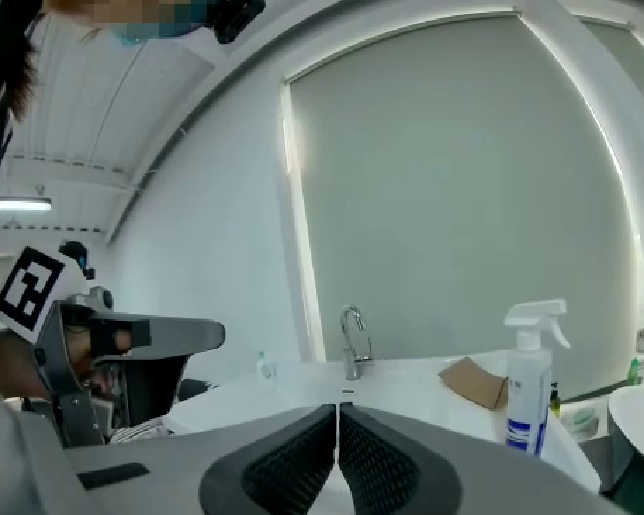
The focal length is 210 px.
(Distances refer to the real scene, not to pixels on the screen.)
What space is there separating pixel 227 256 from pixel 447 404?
116.7 centimetres

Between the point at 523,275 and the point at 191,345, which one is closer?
the point at 191,345

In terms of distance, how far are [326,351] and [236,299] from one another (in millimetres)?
536

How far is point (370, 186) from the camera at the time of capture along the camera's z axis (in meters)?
0.931

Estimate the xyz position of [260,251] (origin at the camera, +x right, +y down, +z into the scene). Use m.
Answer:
(-0.290, -0.034, 0.994)

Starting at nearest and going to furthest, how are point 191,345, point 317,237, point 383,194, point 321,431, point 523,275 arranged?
point 321,431, point 191,345, point 523,275, point 383,194, point 317,237

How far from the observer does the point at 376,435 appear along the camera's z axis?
62 millimetres

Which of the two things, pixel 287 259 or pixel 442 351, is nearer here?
pixel 442 351

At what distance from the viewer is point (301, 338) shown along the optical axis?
864 mm

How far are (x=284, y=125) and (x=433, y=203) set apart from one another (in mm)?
928

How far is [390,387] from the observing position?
1.753ft

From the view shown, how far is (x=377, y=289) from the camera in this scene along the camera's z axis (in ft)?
2.828

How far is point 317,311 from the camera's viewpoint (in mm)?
982

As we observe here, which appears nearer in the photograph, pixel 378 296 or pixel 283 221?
pixel 378 296

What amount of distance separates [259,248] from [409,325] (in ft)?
2.515

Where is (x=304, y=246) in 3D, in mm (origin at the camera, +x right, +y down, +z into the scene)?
(-87, -53, 1045)

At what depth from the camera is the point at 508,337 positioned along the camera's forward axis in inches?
22.95

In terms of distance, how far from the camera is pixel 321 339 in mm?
949

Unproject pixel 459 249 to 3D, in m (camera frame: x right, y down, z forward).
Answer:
(0.529, -0.048, 0.724)

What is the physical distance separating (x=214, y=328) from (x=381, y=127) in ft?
3.604

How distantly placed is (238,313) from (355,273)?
0.630m

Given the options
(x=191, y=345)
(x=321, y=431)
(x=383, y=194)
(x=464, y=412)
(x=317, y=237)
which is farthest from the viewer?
(x=317, y=237)

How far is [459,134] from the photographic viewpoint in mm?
763
